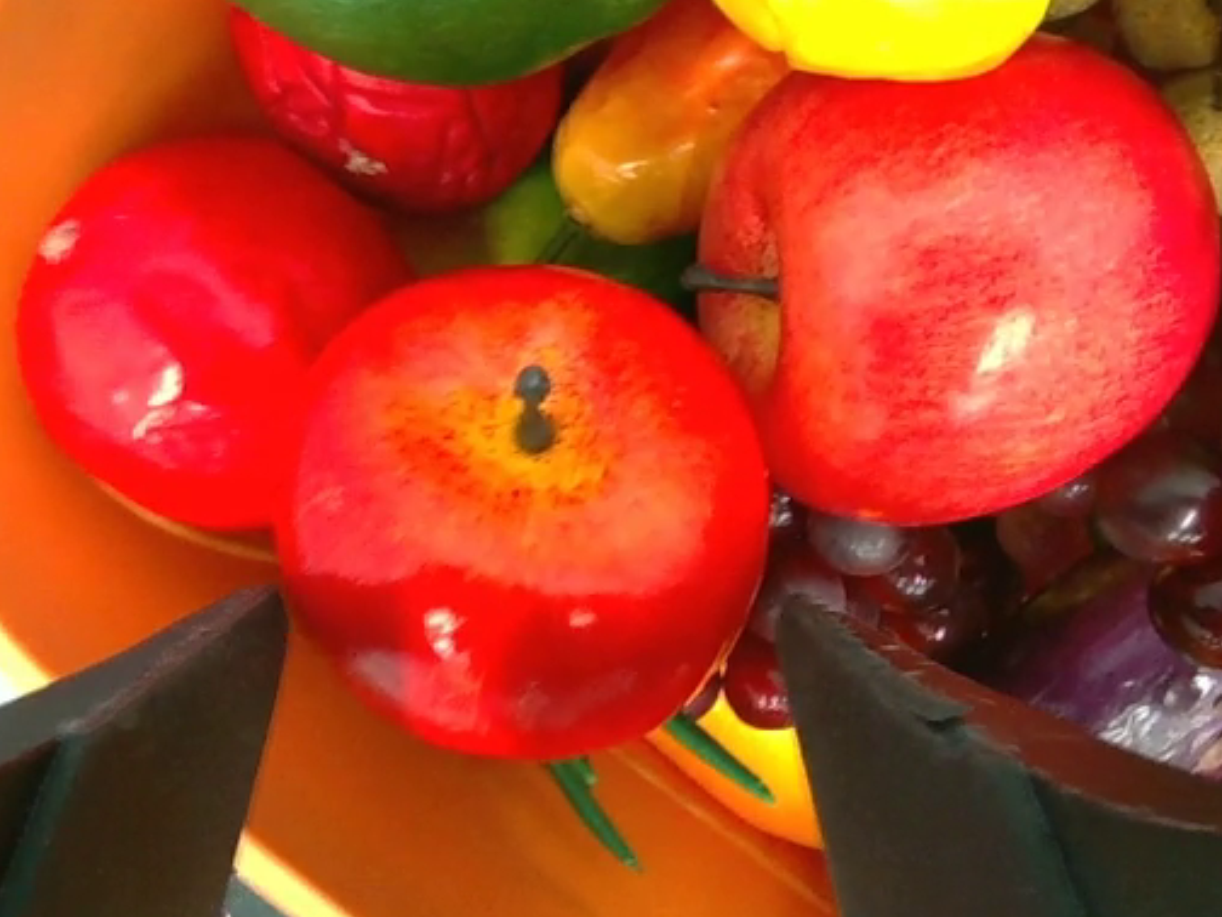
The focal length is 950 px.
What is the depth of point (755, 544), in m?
0.14
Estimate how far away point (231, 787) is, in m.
0.12
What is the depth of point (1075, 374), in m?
0.13
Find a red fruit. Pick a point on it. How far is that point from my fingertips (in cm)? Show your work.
Where the fingertips would meet: at (532, 609), depth ≈ 14.9 cm
Red fruit: at (197, 270), depth ≈ 16.2 cm
Forward = object depth - fingertip depth = 16.2 - 14.9 = 1.3 cm
Right of the fingertips ≈ -5.8 cm
Down from the fingertips ≈ -5.6 cm
Distance = √(forward² + right² + down²) = √(1.3² + (-5.8)² + (-5.6)²) = 8.2 cm
